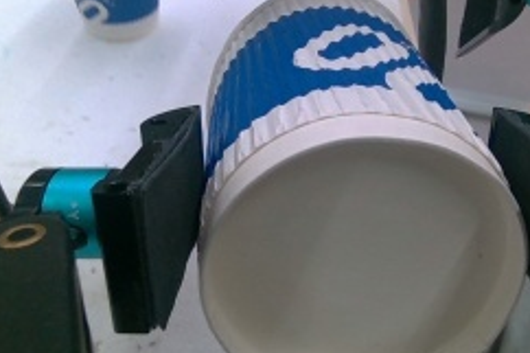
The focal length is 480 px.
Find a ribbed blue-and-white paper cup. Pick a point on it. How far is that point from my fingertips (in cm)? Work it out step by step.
Where the fingertips would meet: pixel (342, 166), depth ≈ 11.4 cm
Ribbed blue-and-white paper cup: pixel (362, 242), depth ≈ 7.7 cm
Ahead = object depth - fingertip depth = 7.7 - 11.4 = -3.7 cm
Right of the fingertips ≈ 0.0 cm
Down from the fingertips ≈ 1.0 cm
Distance = sqrt(ahead^2 + right^2 + down^2) = sqrt((-3.7)^2 + 0.0^2 + 1.0^2) = 3.8 cm
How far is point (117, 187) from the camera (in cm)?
6.8
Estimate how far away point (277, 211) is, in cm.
7.4
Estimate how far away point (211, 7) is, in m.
0.417
